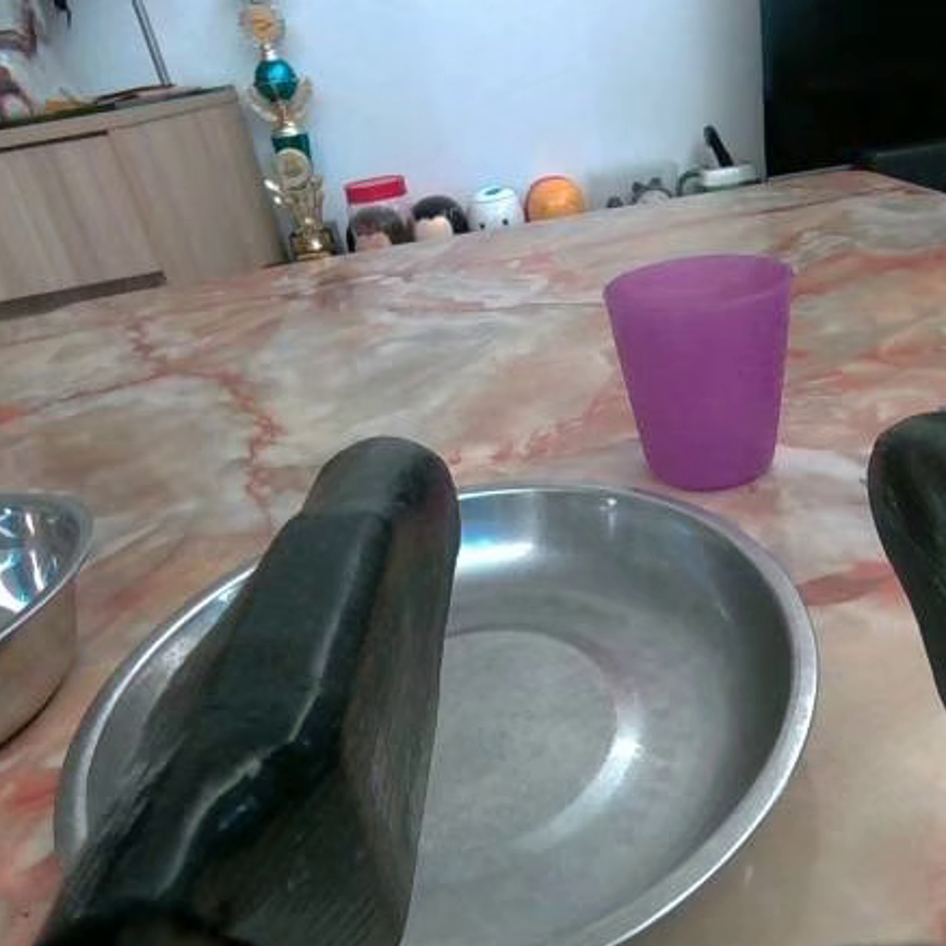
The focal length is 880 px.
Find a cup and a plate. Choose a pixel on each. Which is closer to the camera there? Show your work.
Cup: at (702, 366), depth ≈ 30.8 cm
Plate: at (492, 734), depth ≈ 23.9 cm
Compare the depths: 23.9 < 30.8
Closer: plate
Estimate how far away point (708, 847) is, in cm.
16.3
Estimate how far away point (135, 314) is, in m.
0.764
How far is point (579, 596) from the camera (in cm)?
28.1
